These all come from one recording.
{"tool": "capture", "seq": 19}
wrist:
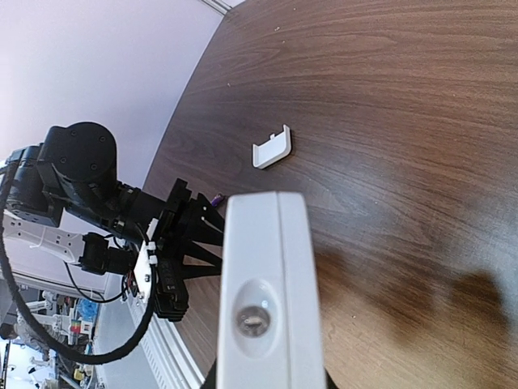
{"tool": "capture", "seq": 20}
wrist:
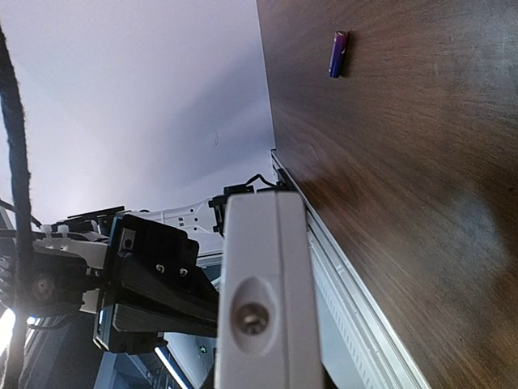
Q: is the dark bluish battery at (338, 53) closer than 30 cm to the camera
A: yes
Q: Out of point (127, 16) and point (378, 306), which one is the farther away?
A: point (127, 16)
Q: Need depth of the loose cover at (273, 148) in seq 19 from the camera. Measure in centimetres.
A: about 32.8 cm
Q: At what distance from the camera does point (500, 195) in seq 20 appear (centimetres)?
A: about 8.3 cm
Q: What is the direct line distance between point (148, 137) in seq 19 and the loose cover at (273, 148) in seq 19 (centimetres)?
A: about 53.6 cm
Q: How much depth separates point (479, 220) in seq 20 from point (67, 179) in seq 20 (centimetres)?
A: about 57.1 cm
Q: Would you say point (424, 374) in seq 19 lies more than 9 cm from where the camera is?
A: yes
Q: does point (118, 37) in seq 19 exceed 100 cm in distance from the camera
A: no
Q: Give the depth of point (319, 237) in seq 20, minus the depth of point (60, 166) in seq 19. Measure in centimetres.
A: 22.2 cm
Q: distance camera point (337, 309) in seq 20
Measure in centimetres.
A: about 33.1 cm
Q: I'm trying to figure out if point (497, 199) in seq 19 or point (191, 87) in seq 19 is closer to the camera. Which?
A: point (497, 199) in seq 19
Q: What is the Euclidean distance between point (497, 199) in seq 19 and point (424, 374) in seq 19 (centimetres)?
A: about 12.9 cm
